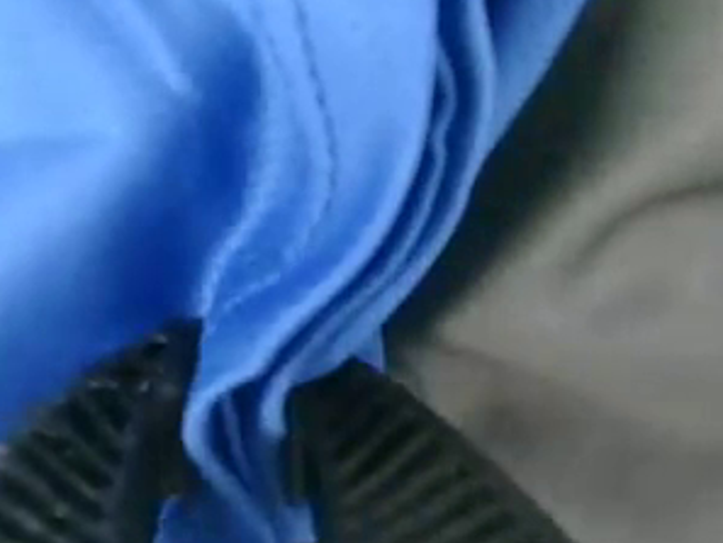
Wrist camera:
Question: Using depth, how far is the spot at pixel 692,271 from the spot at pixel 400,400 (m)? Format: JSON
Answer: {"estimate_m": 0.040}

Question: Given the spot at pixel 400,400 and the spot at pixel 463,346, return the one farther from the camera. Format: JSON
Answer: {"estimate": "spot at pixel 463,346"}

Question: How far back from the lens is the spot at pixel 266,300 (m)? Format: JSON
Answer: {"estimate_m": 0.121}

Question: the depth at the spot at pixel 680,23 (m)? Format: JSON
Answer: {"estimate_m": 0.117}

Question: Guess how far the spot at pixel 217,1 is from the lens. I need it in m. Format: JSON
Answer: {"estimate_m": 0.111}

Question: Length of the straight line joining the spot at pixel 266,300 and the spot at pixel 198,222 (m)? Format: JSON
Answer: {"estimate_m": 0.013}

Question: Has the spot at pixel 198,222 got more than 0.2 m of space between it and the camera? Format: JSON
Answer: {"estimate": false}

